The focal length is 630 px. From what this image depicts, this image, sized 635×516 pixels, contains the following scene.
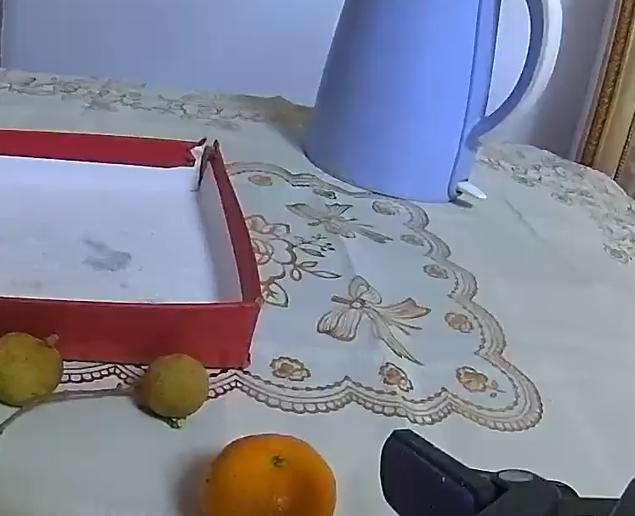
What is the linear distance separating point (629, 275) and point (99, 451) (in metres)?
0.461

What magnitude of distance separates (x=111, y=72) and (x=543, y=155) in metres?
0.870

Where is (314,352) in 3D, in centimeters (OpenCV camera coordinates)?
(-0.1, 4.4, 30.0)

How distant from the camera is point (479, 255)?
1.489ft

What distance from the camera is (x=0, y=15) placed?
1.218 meters

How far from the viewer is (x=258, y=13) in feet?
3.721

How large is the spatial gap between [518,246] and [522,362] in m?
0.172

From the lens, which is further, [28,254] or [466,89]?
[466,89]

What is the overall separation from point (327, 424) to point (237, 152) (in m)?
0.323

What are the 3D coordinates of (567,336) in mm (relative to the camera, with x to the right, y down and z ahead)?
(160, 47, 379)

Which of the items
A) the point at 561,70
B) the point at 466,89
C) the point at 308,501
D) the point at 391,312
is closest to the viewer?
the point at 308,501

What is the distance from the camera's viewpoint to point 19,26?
1221mm

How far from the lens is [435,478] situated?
0.110 metres

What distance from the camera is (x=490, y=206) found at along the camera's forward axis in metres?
0.560

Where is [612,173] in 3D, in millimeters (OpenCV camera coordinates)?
(466, -131, 912)

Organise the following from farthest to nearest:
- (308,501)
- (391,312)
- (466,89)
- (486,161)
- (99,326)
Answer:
(486,161)
(466,89)
(391,312)
(99,326)
(308,501)

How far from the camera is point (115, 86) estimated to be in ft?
2.104

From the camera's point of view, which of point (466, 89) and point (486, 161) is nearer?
point (466, 89)

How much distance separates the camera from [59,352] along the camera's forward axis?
23.9cm

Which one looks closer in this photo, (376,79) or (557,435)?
(557,435)

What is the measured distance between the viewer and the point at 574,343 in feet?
1.225

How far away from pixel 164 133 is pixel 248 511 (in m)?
0.419

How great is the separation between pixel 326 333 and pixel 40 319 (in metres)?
0.142
